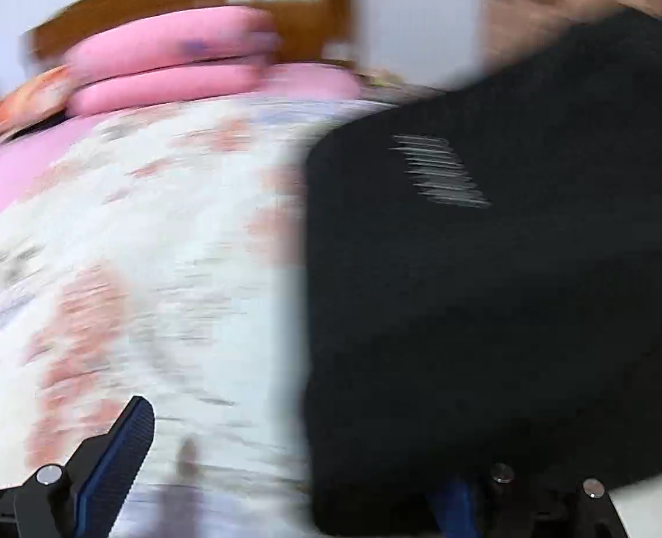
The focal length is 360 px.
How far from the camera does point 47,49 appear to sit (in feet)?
4.068

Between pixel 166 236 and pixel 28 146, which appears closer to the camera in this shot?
pixel 166 236

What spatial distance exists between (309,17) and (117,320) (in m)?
1.570

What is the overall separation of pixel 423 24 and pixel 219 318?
1790mm

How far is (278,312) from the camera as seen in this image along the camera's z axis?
0.190 meters

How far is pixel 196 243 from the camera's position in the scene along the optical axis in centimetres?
23.7

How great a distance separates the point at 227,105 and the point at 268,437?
493 mm

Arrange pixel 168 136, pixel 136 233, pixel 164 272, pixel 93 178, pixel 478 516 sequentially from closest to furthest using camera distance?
pixel 478 516 < pixel 164 272 < pixel 136 233 < pixel 93 178 < pixel 168 136

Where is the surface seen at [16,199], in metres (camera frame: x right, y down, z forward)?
(-0.380, -0.102, 0.314)

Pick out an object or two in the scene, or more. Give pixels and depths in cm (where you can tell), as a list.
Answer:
- floral cream quilt (137, 274): 21.1 cm
- pants (511, 285)

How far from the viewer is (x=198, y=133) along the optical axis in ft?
1.364

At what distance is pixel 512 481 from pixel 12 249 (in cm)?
39.2

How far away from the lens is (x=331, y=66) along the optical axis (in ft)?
4.289

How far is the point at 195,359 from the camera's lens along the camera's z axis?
16.5cm

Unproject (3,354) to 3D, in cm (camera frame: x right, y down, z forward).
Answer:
(-20.5, 4.9, 15.3)

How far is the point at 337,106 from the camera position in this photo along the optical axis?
487mm

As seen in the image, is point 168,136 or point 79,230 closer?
point 79,230

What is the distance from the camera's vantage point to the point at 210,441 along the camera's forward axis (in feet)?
0.436
